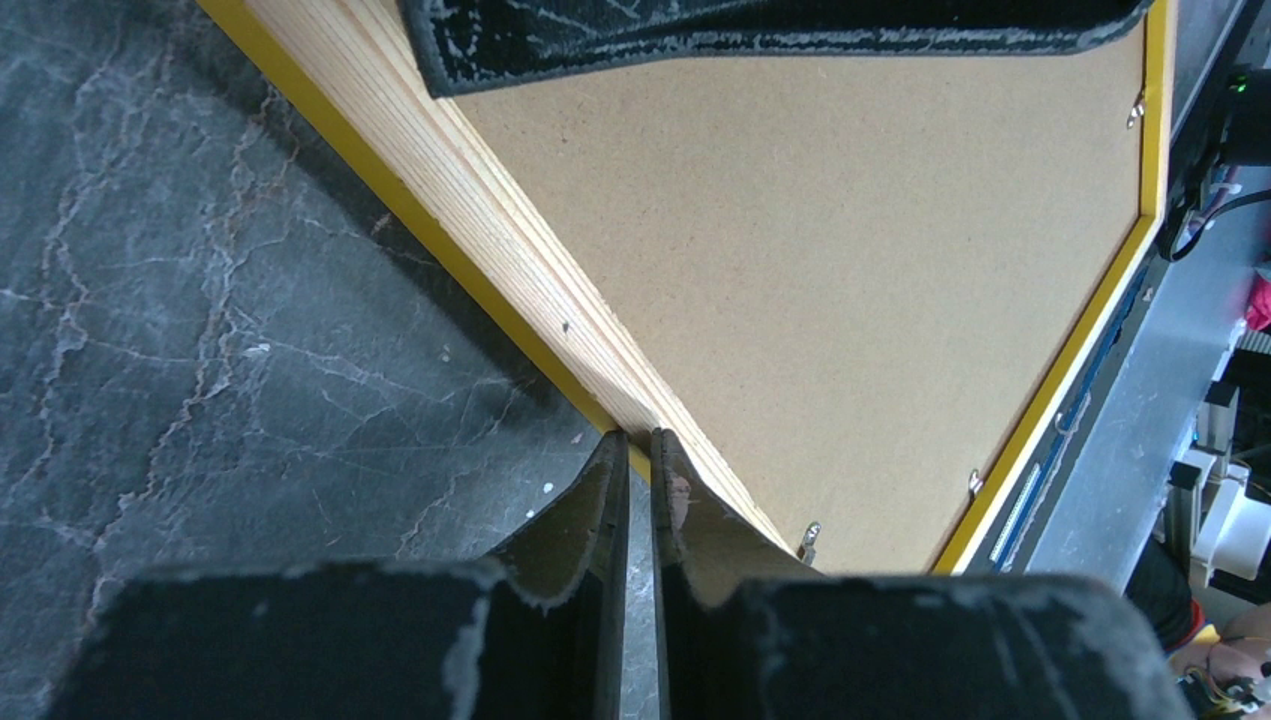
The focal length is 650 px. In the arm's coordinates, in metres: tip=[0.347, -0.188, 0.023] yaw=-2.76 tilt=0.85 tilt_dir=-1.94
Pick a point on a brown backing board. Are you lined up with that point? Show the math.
Brown backing board: pixel (840, 221)
Spot straight below the gripper: (601, 424)
Error right in the picture ≈ 0.084 m
Error up in the picture ≈ 0.044 m
Picture right, in the arm's axes = (cos(yaw), sin(yaw)) = (cos(-2.76), sin(-2.76)) = (-0.928, -0.372)
Picture up, in the arm's axes = (-sin(yaw), cos(yaw)) = (0.372, -0.928)
Move = error right · picture right + error up · picture up = 0.084 · (-0.928, -0.372) + 0.044 · (0.372, -0.928) = (-0.062, -0.072) m
Target = tip + move = (0.347, -0.188) + (-0.062, -0.072) = (0.285, -0.260) m
Length of the move = √((-0.062)² + (-0.072)²) = 0.095 m
Lined up (within 0.02 m)? 0.095 ≥ 0.02, so no
